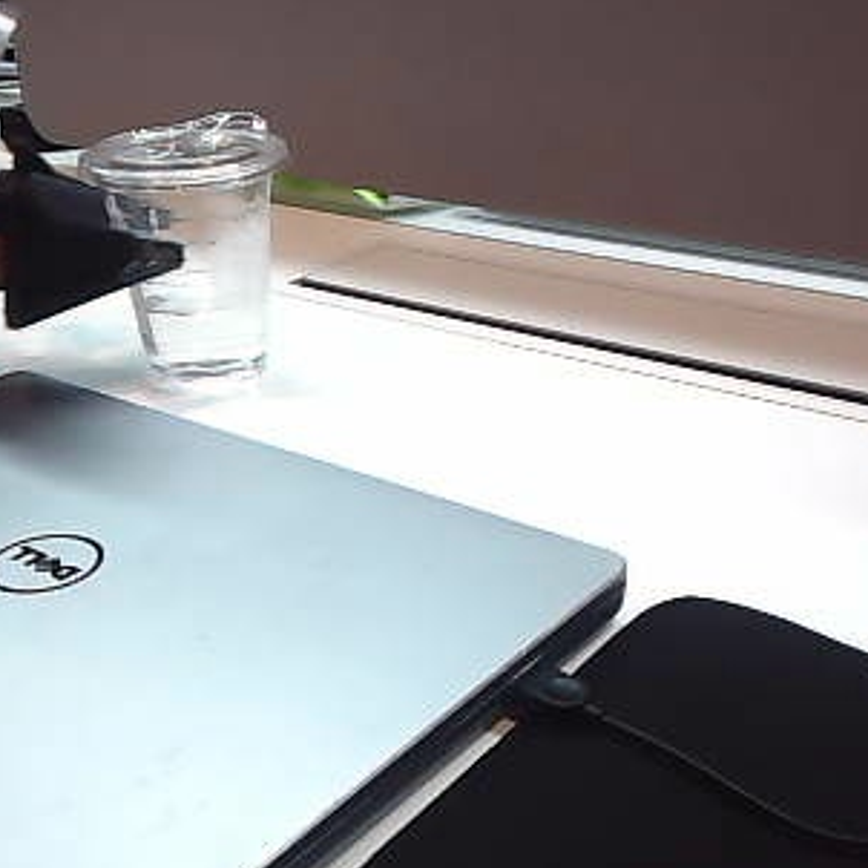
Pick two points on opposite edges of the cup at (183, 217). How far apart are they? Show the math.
True size ≈ 11.8 cm
Opposite edges: (183, 122), (183, 380)
Apparent size = 380 - 122 = 258 px
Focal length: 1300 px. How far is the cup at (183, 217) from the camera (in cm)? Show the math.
Depth = focal length * true size / apparent size = 1300 * 11.8 / 258 = 59.5 cm
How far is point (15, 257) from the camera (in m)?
0.574
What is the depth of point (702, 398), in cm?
58.5
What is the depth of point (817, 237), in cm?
68.2
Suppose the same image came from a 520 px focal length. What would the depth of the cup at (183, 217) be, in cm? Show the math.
Depth = focal length * true size / apparent size = 520 * 11.8 / 258 = 23.8 cm
